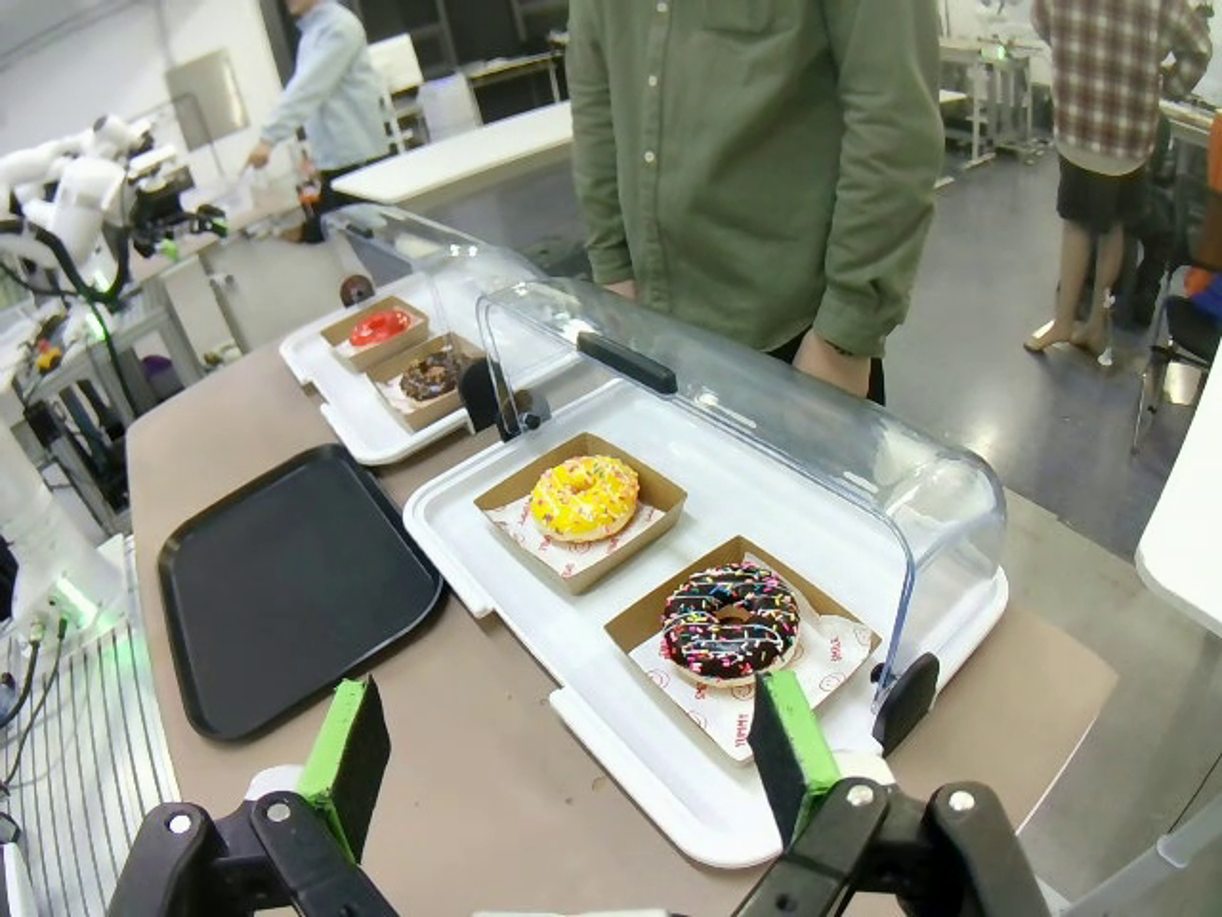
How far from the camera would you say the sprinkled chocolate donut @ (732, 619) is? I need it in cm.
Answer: 44.0 cm
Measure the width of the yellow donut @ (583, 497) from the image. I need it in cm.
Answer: 9.1 cm
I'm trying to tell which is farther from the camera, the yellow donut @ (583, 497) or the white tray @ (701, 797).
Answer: the yellow donut
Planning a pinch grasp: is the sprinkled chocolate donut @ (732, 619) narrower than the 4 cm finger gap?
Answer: no
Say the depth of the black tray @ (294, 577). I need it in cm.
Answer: 60.8 cm
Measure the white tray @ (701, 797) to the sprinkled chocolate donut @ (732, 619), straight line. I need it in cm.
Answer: 11.8 cm
